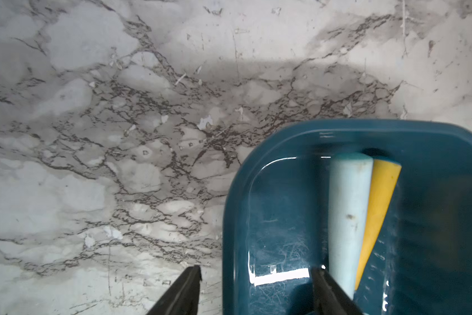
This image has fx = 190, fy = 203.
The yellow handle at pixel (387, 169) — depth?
~14.4 centimeters
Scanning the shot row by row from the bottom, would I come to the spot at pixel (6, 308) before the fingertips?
yes
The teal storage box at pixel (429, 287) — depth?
~15.5 centimeters
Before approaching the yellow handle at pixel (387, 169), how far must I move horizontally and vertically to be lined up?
right by 10.1 centimeters, up by 2.3 centimeters
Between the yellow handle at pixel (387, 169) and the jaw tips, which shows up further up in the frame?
the yellow handle at pixel (387, 169)
